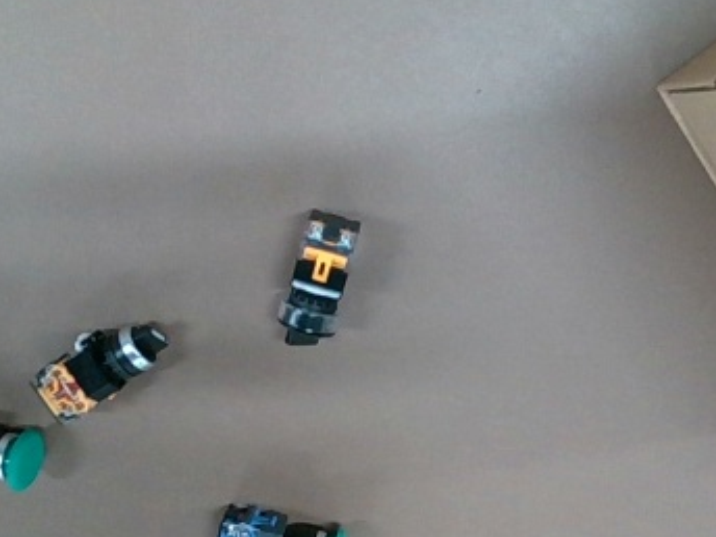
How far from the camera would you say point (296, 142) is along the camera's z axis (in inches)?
18.43

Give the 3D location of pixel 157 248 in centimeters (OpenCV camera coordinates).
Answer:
(-11.8, -1.1, 48.2)

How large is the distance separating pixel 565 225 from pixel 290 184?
161 mm

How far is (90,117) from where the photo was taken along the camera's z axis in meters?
0.469

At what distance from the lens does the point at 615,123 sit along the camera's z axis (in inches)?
18.11

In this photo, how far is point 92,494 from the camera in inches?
20.22

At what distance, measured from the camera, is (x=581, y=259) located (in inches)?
18.69

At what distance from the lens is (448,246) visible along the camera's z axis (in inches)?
18.74

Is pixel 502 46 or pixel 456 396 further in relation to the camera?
pixel 456 396

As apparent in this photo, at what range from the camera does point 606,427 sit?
0.494 metres

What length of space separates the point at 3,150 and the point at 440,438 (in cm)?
30.9

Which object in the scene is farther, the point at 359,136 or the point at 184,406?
the point at 184,406

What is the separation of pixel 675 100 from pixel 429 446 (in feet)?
0.811

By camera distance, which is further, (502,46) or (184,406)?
(184,406)

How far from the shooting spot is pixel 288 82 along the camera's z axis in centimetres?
46.2

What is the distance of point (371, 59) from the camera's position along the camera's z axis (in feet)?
1.503

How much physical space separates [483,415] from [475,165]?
15.3cm

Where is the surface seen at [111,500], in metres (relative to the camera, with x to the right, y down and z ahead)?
(-0.159, 0.150, 0.514)

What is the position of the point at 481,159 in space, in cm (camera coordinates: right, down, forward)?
(7.1, -6.2, 46.6)

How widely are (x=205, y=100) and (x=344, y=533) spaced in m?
0.281

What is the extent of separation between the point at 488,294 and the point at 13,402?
30.1 centimetres
